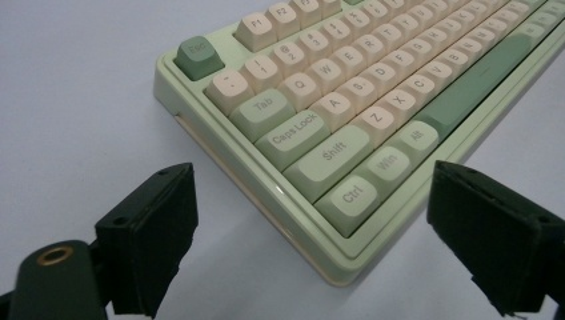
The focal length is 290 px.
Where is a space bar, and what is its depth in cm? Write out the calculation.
Location: (452, 106)
Endpoints: (466, 72), (486, 93)
Apparent span = √((486 - 466)² + (93 - 72)²) = 29 px
Real span ≈ 1.6 cm
Distance from the camera = focal length · real span / apparent span = 290 · 1.6 / 29 = 16.0 cm
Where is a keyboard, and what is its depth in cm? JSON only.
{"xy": [336, 92], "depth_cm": 14.3}
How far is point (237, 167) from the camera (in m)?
0.131
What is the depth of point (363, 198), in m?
0.114
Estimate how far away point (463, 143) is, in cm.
14.2
